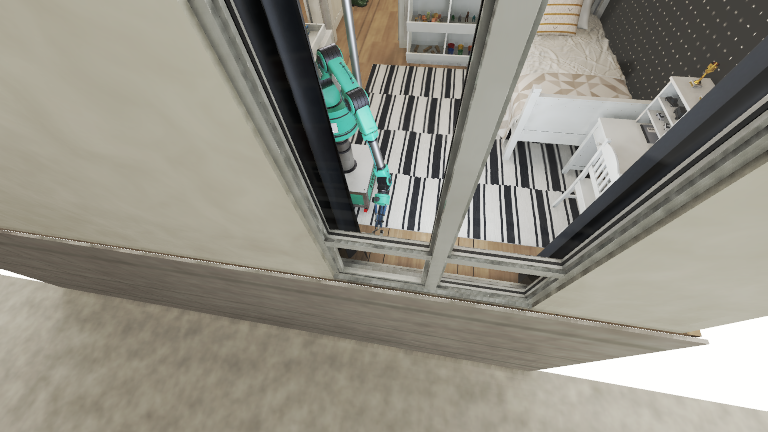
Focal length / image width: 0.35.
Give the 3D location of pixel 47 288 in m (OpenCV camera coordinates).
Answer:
(-6.993, 1.507, 5.969)

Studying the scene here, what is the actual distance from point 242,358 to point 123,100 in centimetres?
532.0

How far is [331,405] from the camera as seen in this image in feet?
15.424

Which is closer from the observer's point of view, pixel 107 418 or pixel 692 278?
pixel 692 278

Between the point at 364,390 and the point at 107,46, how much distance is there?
5.246 m

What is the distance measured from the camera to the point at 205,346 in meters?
5.253

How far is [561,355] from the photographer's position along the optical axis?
10.680 ft

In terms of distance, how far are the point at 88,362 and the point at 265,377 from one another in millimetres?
3311

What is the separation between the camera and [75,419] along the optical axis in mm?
4745

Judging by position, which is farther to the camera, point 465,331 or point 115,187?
point 465,331

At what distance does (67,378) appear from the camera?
5070 millimetres

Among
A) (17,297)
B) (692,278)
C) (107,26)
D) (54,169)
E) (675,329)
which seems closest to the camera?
(107,26)

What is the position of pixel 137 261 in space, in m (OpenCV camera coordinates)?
(-2.438, 0.450, 2.840)

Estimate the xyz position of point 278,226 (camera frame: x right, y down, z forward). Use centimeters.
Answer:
(-61.4, 6.1, 167.1)

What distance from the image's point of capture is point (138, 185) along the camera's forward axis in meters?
1.527

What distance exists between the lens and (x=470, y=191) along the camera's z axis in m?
1.133

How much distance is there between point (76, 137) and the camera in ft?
4.070

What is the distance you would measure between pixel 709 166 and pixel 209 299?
4906 millimetres

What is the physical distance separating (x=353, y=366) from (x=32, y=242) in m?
4.357

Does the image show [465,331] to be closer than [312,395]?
Yes

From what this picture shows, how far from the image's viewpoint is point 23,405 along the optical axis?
488.1cm

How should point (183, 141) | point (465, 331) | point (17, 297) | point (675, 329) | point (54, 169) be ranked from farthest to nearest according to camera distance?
point (17, 297) → point (465, 331) → point (675, 329) → point (54, 169) → point (183, 141)

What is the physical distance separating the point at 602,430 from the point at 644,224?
5.140 m
